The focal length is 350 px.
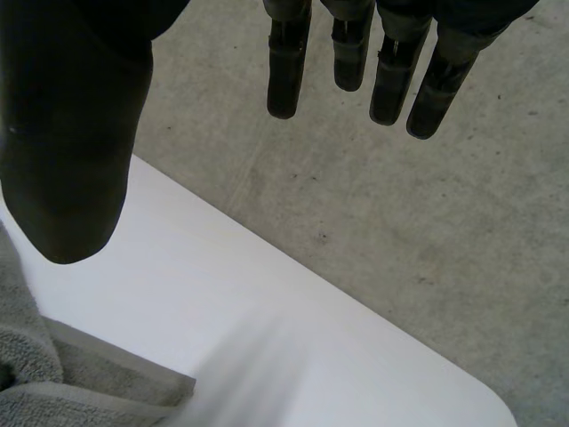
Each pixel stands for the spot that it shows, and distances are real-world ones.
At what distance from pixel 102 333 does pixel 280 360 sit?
20.7 centimetres

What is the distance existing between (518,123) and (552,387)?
46.1 cm

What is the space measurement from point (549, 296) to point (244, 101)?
65.4 cm

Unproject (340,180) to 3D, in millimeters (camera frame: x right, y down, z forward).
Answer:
(114, -58, 673)

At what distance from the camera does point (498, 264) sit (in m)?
0.60

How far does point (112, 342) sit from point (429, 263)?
0.54 metres

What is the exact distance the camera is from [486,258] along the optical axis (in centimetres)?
60.9

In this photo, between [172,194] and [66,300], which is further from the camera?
[172,194]

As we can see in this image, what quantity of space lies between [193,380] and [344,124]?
0.50 metres

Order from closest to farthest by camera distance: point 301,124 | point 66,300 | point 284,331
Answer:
point 66,300
point 284,331
point 301,124

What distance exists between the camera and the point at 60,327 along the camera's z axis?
0.32 meters

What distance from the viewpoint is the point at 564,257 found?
1.865 feet

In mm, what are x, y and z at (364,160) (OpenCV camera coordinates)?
(154, -93, 654)

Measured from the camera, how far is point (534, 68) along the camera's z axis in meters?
0.54

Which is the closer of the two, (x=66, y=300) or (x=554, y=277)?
(x=66, y=300)

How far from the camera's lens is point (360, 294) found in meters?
0.70

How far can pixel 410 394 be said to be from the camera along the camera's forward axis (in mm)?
503

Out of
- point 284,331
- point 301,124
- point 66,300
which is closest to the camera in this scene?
point 66,300

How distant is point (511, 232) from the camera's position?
23.19 inches

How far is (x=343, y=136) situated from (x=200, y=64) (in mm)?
339

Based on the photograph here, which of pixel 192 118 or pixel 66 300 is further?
pixel 192 118

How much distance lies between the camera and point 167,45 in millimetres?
749

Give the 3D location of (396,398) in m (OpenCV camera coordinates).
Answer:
(0.158, 0.258, 0.477)
